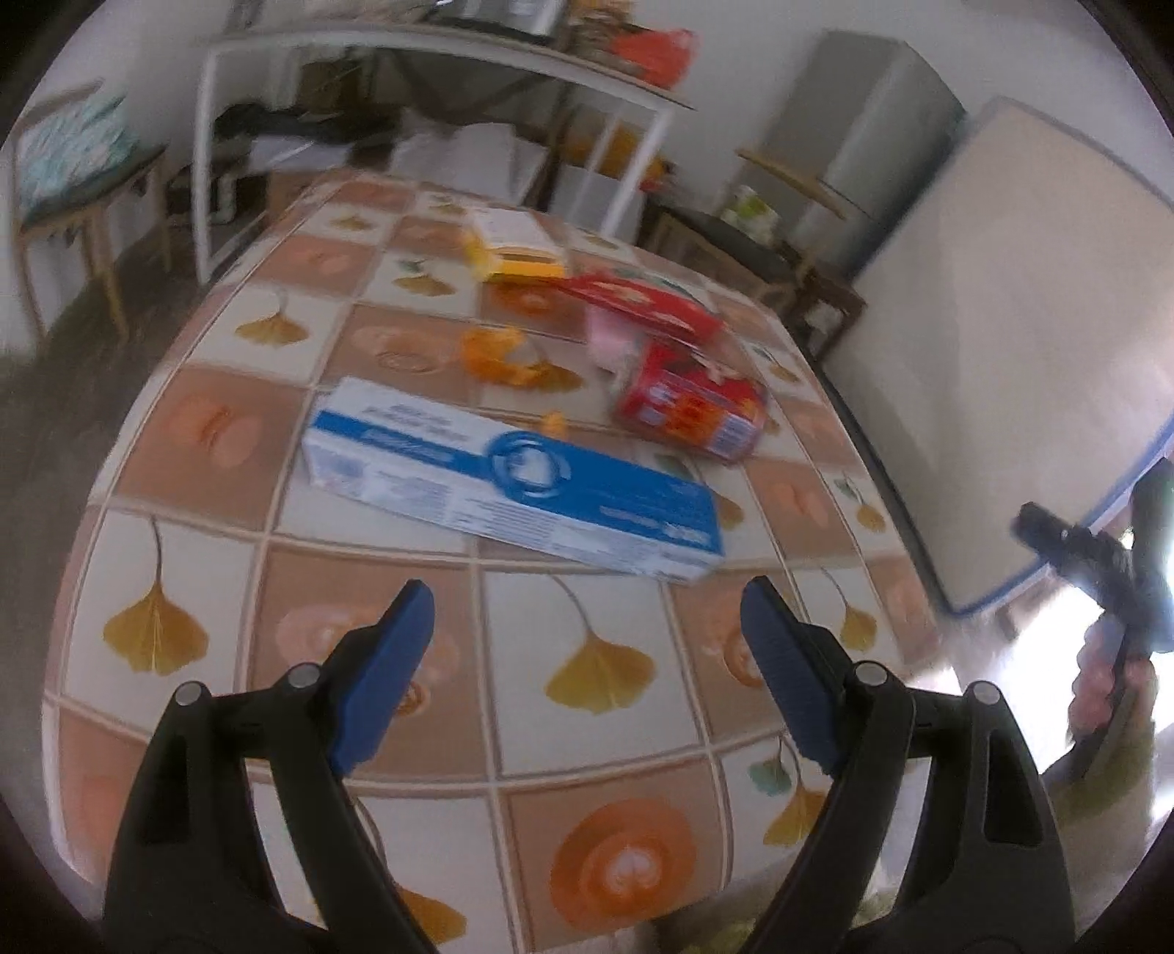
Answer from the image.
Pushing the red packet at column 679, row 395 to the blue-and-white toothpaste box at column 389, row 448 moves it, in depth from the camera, closer
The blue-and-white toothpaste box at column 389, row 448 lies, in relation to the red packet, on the left side of it in the image.
